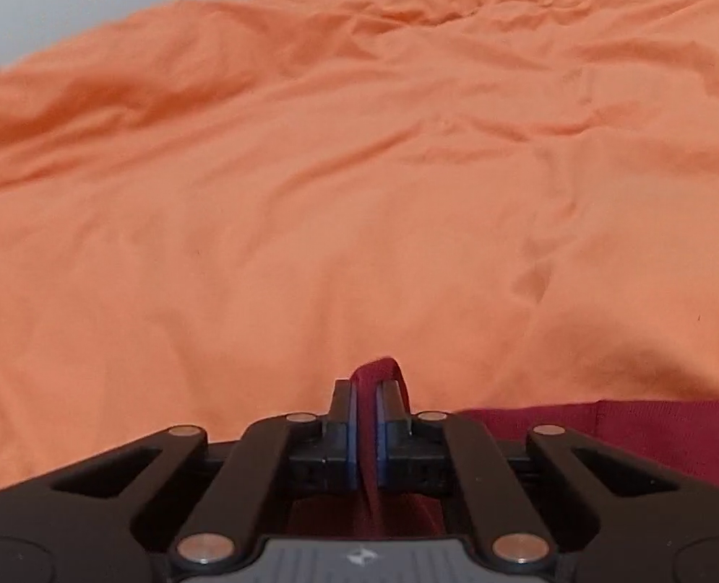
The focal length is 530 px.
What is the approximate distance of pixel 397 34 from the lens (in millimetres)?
643

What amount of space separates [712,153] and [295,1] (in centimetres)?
54.9

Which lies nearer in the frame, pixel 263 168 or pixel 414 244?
pixel 414 244

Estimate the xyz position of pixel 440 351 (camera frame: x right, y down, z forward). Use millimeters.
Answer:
(35, 26, 229)

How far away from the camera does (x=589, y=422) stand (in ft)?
0.567

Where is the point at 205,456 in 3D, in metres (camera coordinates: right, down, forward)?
(-0.026, 0.029, 0.087)

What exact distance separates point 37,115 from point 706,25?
75.5 cm

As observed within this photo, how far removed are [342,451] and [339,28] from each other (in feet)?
2.121

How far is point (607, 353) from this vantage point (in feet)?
0.643

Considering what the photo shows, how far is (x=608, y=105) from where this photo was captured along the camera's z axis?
0.415m

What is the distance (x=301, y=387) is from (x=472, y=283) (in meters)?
0.098

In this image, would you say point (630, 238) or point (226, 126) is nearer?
point (630, 238)

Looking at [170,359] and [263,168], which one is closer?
[170,359]

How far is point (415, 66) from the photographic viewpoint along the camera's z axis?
1.848 ft

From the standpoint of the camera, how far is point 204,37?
1.865 ft

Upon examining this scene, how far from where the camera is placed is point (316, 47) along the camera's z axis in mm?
614

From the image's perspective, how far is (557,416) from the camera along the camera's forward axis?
18.0 centimetres
